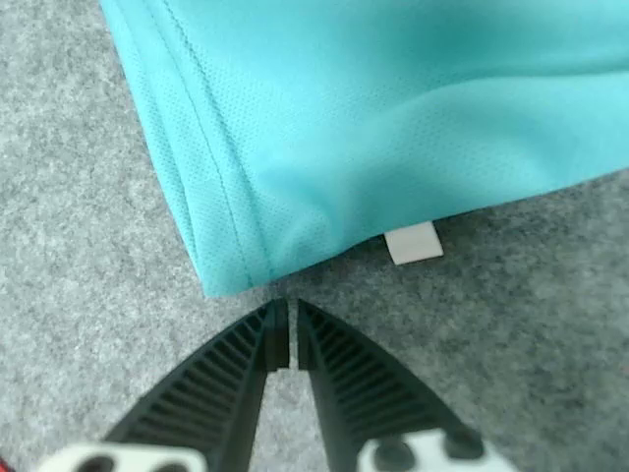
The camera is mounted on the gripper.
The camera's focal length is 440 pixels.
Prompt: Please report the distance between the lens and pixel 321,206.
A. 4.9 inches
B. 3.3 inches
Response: A.

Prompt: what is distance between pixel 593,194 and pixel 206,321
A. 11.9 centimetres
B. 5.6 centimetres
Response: A.

